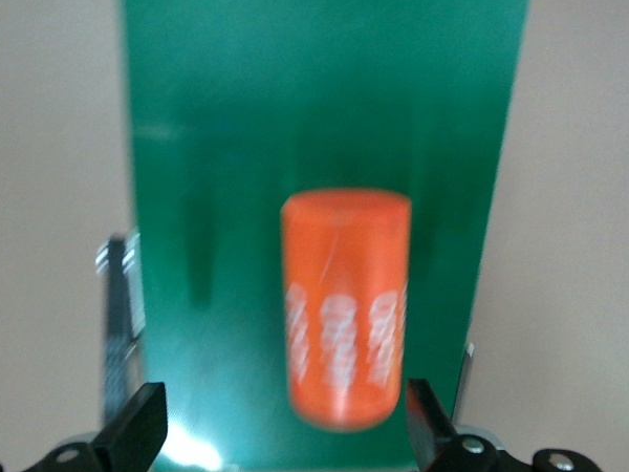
Okay, the surface at (x=179, y=358) versus the orange cylinder located at (x=344, y=305): which one's closer to the camera? Use a full sentence. Of the surface at (x=179, y=358) and the orange cylinder located at (x=344, y=305), the camera is closer to the orange cylinder located at (x=344, y=305).
please estimate depth for the surface at (x=59, y=304)
Use a full sentence. In camera coordinates, the surface at (x=59, y=304) has a depth of 0.249 m.
How far into the scene is the surface at (x=495, y=77), counting from the camera? Use a full sentence. The camera sees the surface at (x=495, y=77) at a depth of 0.155 m.
Measure the surface at (x=320, y=328) to the orange cylinder located at (x=344, y=305), straight line. Use a full sentence. The vector from the surface at (x=320, y=328) to the orange cylinder located at (x=344, y=305) has a length of 0.014 m.
Q: distance between the surface at (x=495, y=77) and the surface at (x=34, y=224)? Use a full sentence. The actual distance between the surface at (x=495, y=77) and the surface at (x=34, y=224) is close to 0.251 m.
I'd like the distance from the camera to the surface at (x=34, y=224). Use a full sentence. Seen from the camera, the surface at (x=34, y=224) lies at a depth of 0.233 m.
Determine the distance from the surface at (x=334, y=304) to the surface at (x=59, y=304). Use a full sentence. The straight-line distance between the surface at (x=334, y=304) and the surface at (x=59, y=304) is 0.196 m.
Tell me how far into the scene the surface at (x=375, y=430) sits, measured from the camera. Use a full sentence. The distance from the camera to the surface at (x=375, y=430) is 0.209 m.
